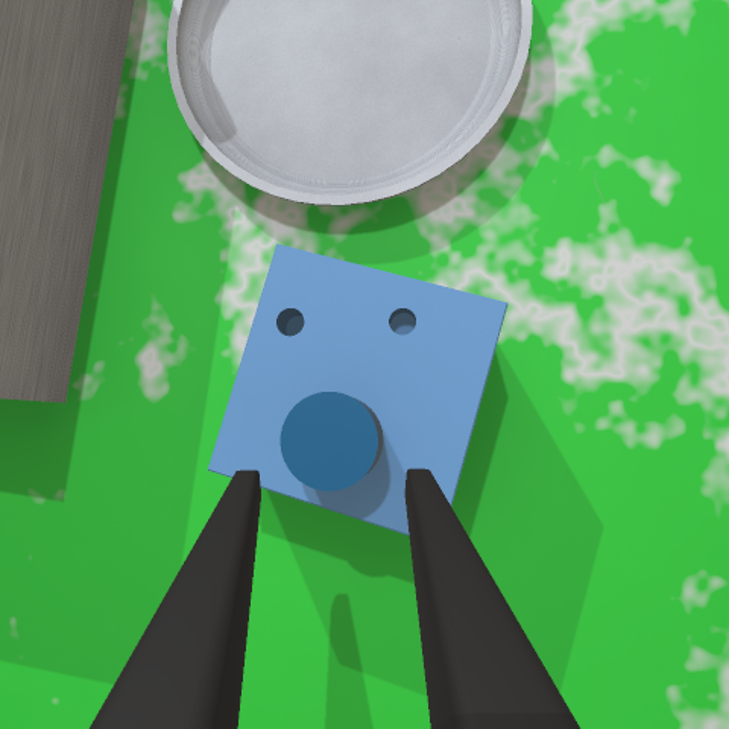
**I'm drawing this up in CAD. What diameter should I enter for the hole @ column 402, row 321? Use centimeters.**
0.8

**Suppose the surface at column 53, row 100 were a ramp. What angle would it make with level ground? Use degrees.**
90

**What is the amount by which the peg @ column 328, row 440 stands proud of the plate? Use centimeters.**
2.1

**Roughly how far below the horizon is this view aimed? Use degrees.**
82

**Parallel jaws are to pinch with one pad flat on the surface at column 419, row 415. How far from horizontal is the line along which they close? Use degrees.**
90

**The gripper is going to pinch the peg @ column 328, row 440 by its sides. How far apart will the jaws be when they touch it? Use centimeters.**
2.7

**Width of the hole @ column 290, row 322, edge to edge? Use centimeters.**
0.9

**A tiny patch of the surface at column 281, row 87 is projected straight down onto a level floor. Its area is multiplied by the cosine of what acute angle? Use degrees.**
0

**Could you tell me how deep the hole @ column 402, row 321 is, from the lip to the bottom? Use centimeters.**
0.8

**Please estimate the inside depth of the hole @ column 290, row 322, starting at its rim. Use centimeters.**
1.3

